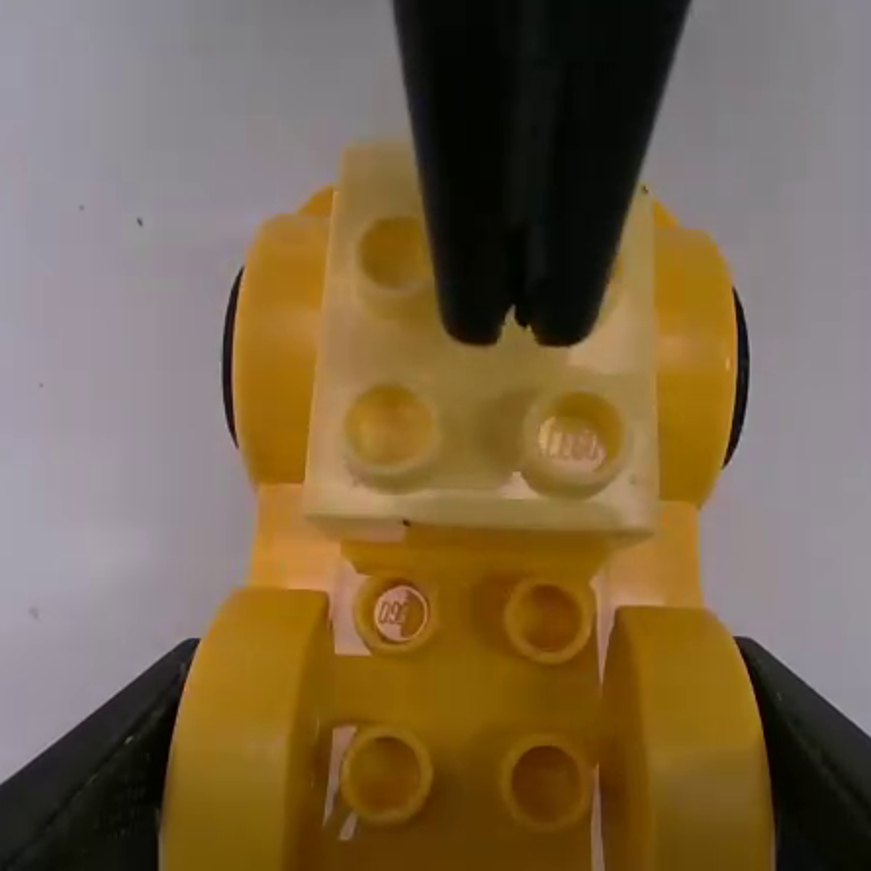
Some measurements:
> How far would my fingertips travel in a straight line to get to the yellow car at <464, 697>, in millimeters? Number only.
17
